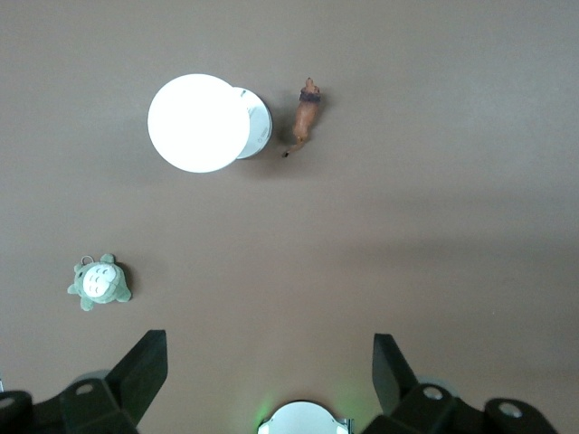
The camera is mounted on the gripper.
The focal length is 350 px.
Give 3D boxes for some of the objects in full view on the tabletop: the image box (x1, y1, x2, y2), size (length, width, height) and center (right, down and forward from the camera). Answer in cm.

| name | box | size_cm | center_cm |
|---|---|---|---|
| white round lamp | [147, 74, 271, 173] | [11.7, 11.1, 23.8] | [-9.4, -13.0, 51.2] |
| brown dog figurine | [282, 78, 321, 157] | [12.6, 3.2, 7.0] | [2.2, -15.6, 58.6] |

